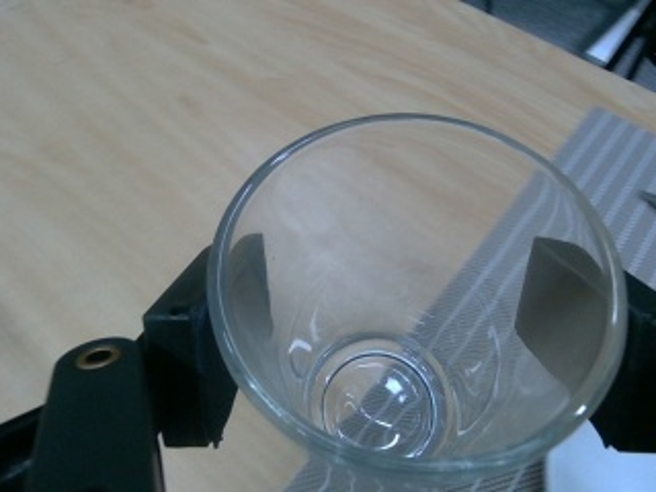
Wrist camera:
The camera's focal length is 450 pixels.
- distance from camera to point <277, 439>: 20.4 cm.
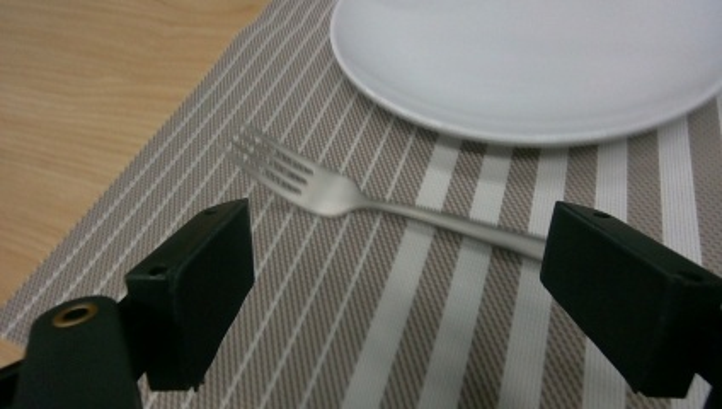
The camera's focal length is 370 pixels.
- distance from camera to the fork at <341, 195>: 16.6 cm.
